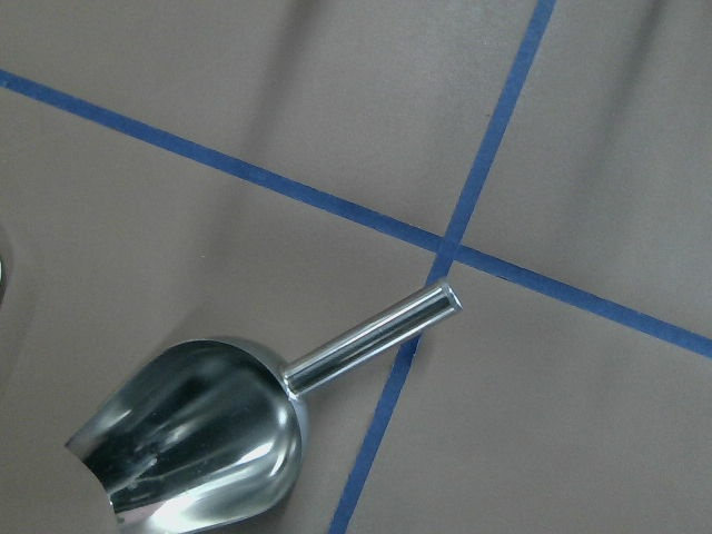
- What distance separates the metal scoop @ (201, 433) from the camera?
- It's roughly 284 millimeters from the lens.
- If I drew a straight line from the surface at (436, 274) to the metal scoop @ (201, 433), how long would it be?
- roughly 158 millimeters
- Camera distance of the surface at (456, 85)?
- 295 millimeters, roughly.
